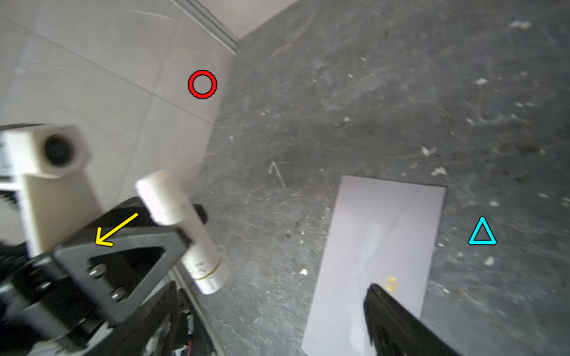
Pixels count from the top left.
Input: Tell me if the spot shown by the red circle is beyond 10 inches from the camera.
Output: yep
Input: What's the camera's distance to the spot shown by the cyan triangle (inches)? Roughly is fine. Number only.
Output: 7
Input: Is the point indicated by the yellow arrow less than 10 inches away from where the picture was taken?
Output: yep
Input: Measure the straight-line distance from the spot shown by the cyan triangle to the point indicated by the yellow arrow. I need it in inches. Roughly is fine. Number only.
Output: 12
